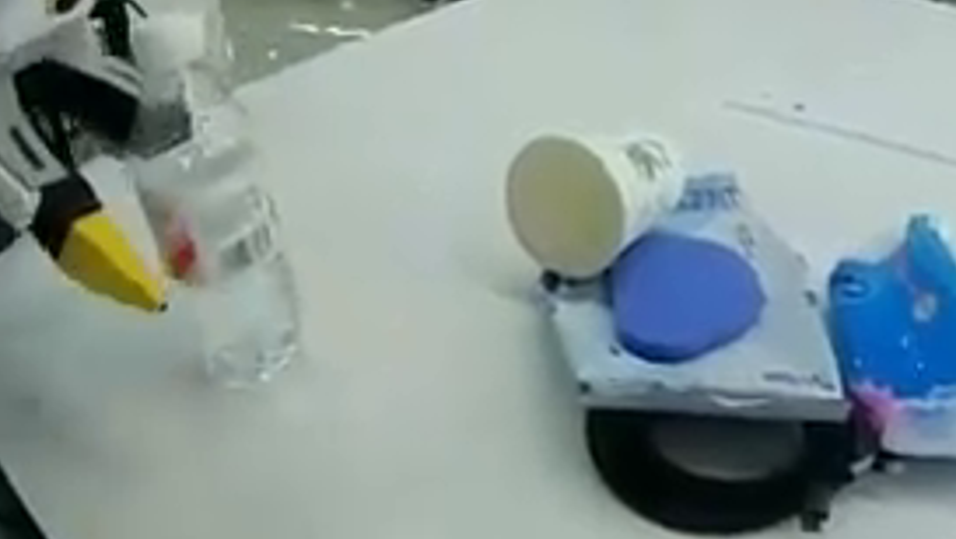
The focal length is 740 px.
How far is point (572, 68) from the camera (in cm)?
69.6
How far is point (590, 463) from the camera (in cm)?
29.4
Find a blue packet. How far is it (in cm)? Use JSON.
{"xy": [929, 344], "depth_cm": 30.3}
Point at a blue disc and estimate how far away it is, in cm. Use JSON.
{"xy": [684, 299], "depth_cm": 34.2}
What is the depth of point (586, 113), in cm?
59.6
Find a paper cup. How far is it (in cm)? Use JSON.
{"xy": [586, 201], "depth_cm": 35.2}
